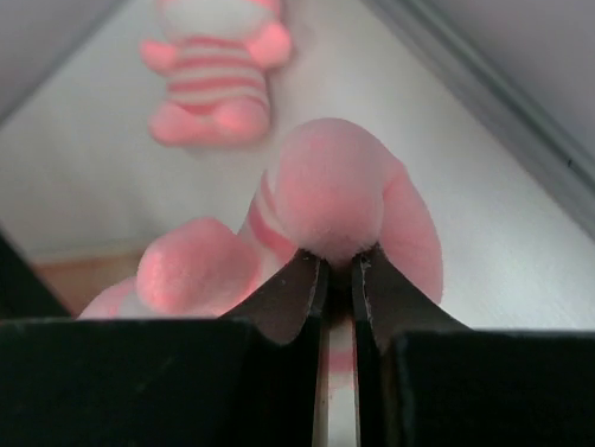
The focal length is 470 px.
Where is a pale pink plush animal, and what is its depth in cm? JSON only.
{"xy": [219, 1], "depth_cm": 35.0}
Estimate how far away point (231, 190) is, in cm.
40.3
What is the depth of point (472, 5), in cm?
32.9
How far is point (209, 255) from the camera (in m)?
0.128
